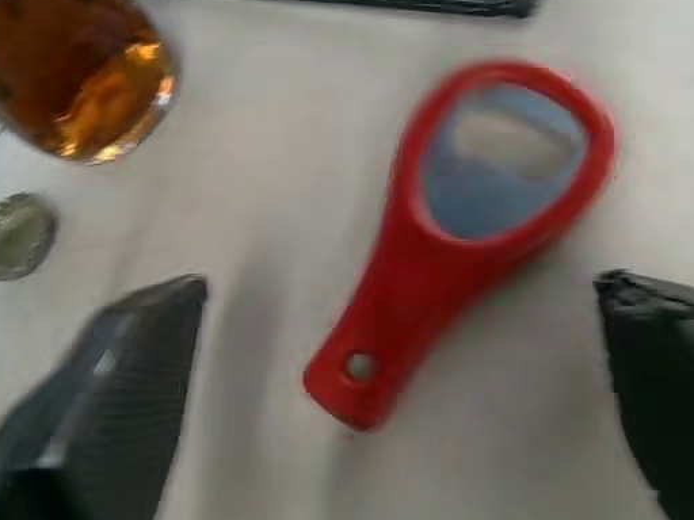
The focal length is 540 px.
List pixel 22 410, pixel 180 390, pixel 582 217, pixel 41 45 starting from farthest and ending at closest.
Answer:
pixel 41 45 → pixel 582 217 → pixel 180 390 → pixel 22 410

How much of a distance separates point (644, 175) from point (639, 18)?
0.139 feet

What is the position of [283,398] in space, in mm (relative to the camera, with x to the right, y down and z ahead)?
(-14, 31, 119)

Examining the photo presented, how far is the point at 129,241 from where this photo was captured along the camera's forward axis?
6.02 inches

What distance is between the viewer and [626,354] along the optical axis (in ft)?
0.271

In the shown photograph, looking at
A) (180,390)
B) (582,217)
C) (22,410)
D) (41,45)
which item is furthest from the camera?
(41,45)

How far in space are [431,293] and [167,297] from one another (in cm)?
5.5

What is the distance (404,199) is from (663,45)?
69mm

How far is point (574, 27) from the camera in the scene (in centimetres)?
12.9

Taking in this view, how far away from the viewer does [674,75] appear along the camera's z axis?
0.116 m

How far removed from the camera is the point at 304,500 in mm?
111

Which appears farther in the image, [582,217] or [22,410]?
[582,217]

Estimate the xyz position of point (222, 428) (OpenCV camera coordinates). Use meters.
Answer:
(-0.028, 0.038, 0.121)

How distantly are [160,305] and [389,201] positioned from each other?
0.204 feet

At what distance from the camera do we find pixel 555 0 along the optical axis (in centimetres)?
13.4

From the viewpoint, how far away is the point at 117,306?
7.9 cm

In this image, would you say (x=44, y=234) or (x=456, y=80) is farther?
(x=44, y=234)

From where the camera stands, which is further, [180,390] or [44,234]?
[44,234]

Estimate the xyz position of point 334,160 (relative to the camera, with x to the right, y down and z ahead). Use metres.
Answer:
(-0.003, -0.026, 0.138)

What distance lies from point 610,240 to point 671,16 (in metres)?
0.058

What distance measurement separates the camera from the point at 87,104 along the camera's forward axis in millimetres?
156

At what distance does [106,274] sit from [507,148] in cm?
11.3

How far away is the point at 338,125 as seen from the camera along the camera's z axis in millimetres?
142
